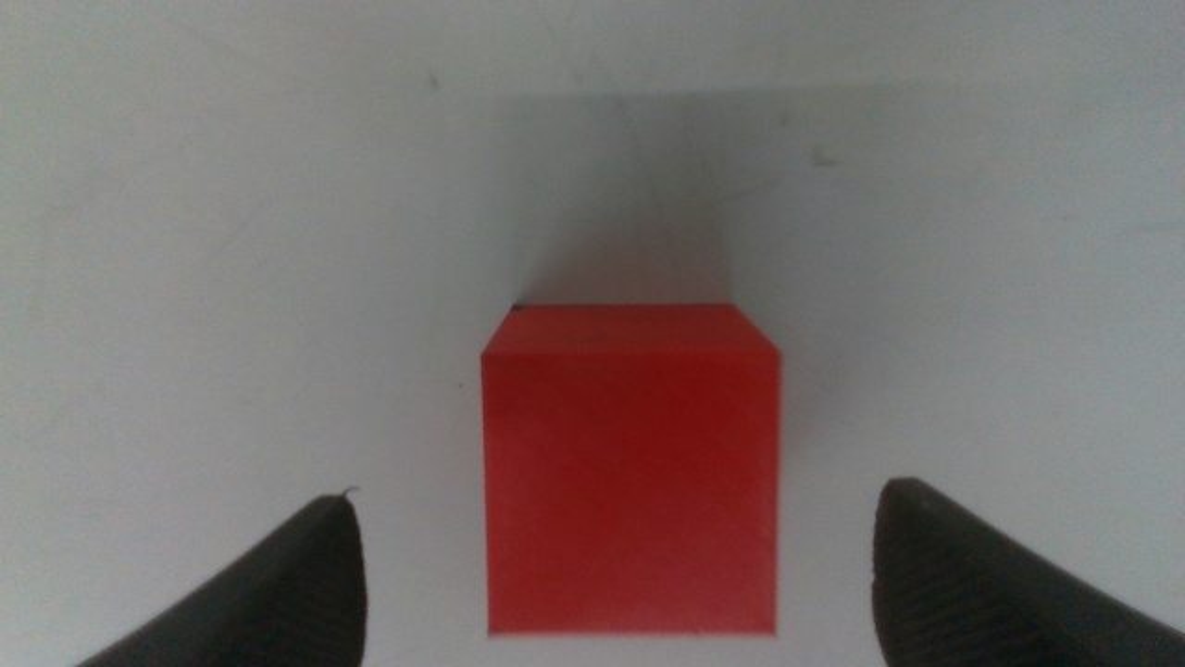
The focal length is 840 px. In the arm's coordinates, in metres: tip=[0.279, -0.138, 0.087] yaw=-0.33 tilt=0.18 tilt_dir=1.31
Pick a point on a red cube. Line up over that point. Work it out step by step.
Red cube: pixel (630, 469)
Spot straight below the gripper: (626, 516)
Offset right in the image ≈ 0.002 m
Offset up in the image ≈ 0.008 m
Image right, in the arm's axes = (cos(yaw), sin(yaw)) = (cos(-0.33), sin(-0.33)) = (0.946, -0.324)
Image up, in the arm's axes = (-sin(yaw), cos(yaw)) = (0.324, 0.946)
Move = offset right * image right + offset up * image up = 0.002 * (0.946, -0.324) + 0.008 * (0.324, 0.946) = (0.004, 0.007) m
Target = tip + move = (0.279, -0.138) + (0.004, 0.007) = (0.283, -0.131) m
Length of the move = sqrt(0.004^2 + 0.007^2) = 0.008 m
Lined up before moving (within 0.02 m)? 0.008 < 0.02, so yes
